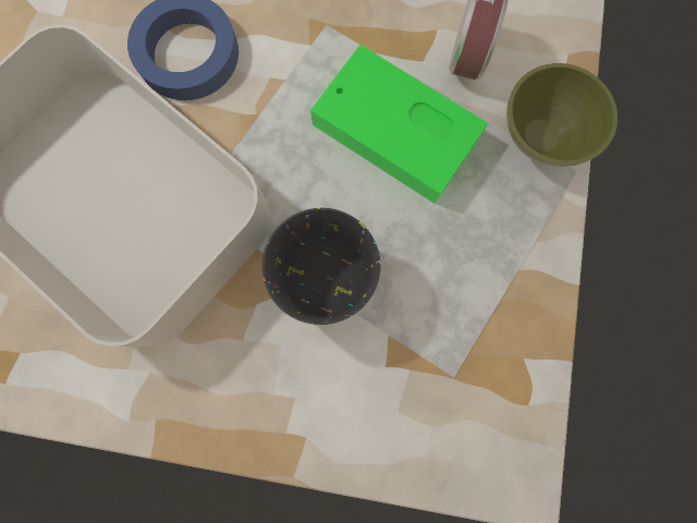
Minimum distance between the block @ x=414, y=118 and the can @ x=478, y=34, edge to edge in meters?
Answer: 0.029 m.
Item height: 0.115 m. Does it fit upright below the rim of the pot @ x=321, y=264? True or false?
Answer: False.
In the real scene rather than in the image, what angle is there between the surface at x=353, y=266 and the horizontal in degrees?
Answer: 0 deg.
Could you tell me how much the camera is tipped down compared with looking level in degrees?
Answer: 80 deg.
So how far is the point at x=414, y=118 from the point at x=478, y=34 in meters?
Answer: 0.096 m.
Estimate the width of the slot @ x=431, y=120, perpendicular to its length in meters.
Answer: 0.026 m.
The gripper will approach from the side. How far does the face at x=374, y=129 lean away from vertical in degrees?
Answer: 90 deg.
